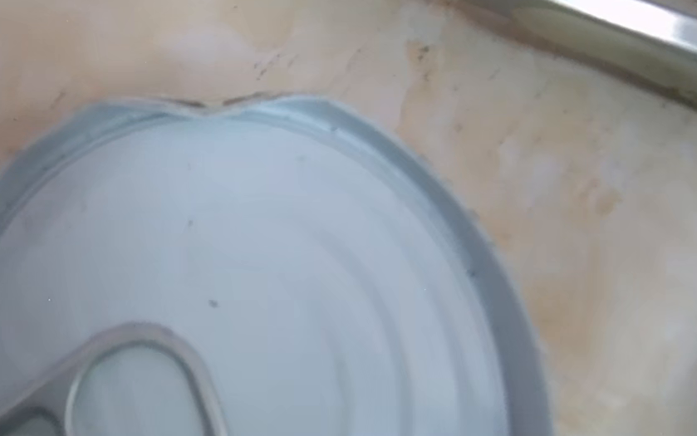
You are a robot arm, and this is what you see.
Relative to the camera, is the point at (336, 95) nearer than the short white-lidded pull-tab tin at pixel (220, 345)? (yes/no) No
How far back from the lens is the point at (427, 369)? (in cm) Around 7.4 cm
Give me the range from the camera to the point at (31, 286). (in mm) Around 62 mm
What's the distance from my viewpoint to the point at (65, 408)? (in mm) Around 61 mm
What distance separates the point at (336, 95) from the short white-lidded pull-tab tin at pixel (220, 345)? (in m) Around 0.087 m
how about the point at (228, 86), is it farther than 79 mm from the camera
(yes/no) Yes
